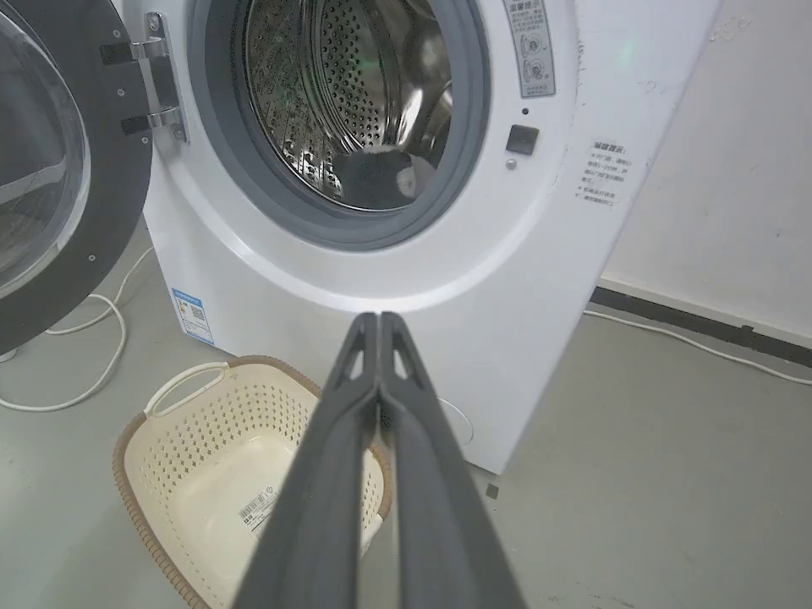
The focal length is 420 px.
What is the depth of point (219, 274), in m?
0.627
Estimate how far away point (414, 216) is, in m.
0.434
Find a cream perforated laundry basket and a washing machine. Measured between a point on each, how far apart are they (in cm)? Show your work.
Cream perforated laundry basket: at (206, 449), depth ≈ 60.5 cm
Washing machine: at (380, 155), depth ≈ 57.7 cm
Difference in the image plane ≈ 49.2 cm
Depth difference = 60.5 − 57.7 = 2.8 cm
Total distance = √(difference in the image plane² + depth difference²) = √(49.2² + 2.8²) = 49.3 cm
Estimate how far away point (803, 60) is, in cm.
58.0
